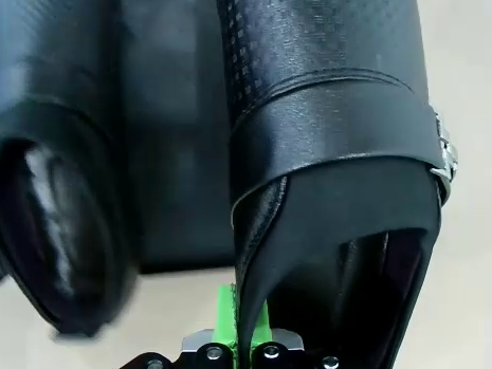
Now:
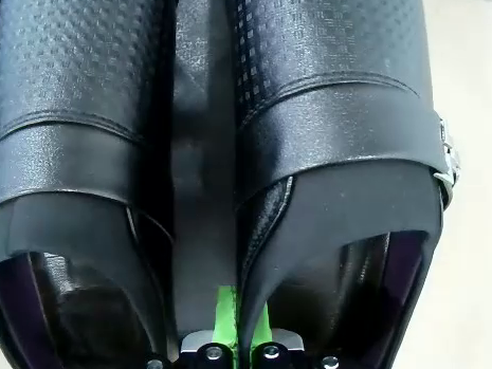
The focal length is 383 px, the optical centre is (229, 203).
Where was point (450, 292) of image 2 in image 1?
hidden
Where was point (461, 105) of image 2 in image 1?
hidden
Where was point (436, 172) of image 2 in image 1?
on the gripper
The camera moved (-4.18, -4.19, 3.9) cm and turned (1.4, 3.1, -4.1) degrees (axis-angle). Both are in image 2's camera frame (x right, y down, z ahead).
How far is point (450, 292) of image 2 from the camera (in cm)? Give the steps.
Same point in image 1: hidden, so can't triangulate
Estimated depth ≈ 29.9 cm
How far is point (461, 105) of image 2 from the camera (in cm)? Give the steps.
Same point in image 1: hidden, so can't triangulate
Estimated depth ≈ 28.7 cm
